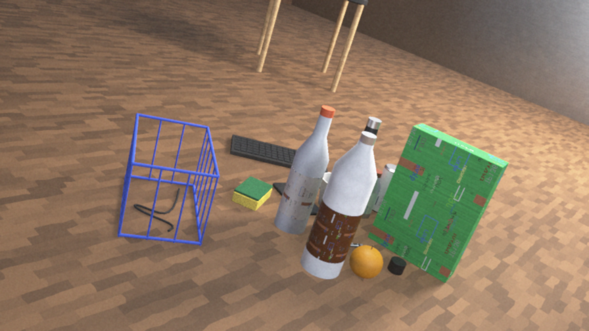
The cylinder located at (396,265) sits 1.14 m from the camera.
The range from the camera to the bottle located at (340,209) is 0.99 m.
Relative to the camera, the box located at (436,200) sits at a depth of 1.16 m.
